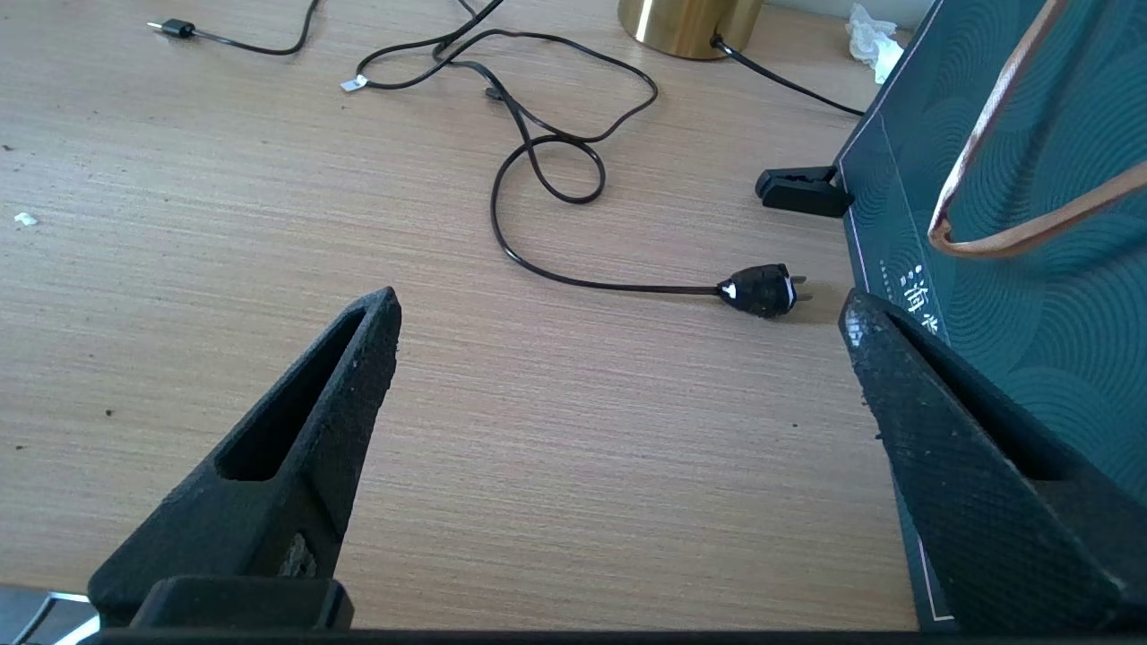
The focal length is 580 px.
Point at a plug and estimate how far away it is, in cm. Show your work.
Location: (758, 289)
Endpoints: (755, 267), (771, 317)
Span in the image = √((771 − 755)² + (317 − 267)²) = 52 px
Physical span ≈ 3.4 cm
Distance from the camera = focal length × physical span ÷ span in the image = 580 × 3.4 ÷ 52 = 37.9 cm
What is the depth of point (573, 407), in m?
0.321
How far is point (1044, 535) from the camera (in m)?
0.067
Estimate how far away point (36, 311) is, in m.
0.312
